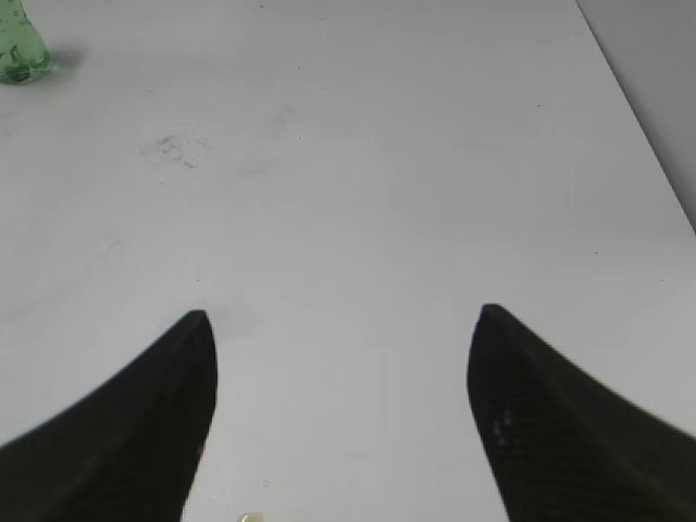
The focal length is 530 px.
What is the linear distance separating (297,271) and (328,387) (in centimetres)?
9.3

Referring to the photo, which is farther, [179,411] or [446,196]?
[446,196]

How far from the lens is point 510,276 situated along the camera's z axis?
0.39 metres

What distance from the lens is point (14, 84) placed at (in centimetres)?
53.4

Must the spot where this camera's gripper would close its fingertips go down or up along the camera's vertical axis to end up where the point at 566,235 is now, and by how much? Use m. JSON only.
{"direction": "up", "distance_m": 0.030}

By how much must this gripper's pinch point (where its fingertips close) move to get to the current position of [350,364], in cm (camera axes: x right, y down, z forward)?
(0.1, 5.6, 23.0)

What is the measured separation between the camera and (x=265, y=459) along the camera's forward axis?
316mm

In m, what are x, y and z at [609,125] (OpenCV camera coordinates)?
(0.235, -0.105, 0.488)

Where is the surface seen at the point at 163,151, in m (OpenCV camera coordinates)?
(-0.165, -0.079, 0.473)

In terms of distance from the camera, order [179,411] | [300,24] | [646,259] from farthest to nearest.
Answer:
1. [300,24]
2. [646,259]
3. [179,411]

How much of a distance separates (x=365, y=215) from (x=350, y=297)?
77 mm

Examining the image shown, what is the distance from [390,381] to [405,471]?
0.06 m

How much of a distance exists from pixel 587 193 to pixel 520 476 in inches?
15.29

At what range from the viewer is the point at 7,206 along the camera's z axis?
1.430ft

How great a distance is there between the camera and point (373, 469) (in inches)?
12.28

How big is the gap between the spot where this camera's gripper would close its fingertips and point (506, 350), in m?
0.04

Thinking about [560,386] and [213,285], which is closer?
[560,386]

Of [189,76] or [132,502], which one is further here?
[189,76]

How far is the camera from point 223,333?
1.198ft

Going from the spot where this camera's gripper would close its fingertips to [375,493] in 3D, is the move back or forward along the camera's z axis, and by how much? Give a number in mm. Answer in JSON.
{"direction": "forward", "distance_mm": 183}

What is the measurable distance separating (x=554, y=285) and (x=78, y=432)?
36.4cm

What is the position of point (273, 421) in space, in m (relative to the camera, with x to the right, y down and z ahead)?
(-0.047, 0.111, 0.329)

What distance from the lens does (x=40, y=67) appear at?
1.783 feet

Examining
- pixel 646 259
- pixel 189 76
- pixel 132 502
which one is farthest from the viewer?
pixel 189 76

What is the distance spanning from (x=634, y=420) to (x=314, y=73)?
511 millimetres

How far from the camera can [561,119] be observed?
1.624 feet

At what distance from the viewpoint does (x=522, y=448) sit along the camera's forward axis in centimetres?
9.5
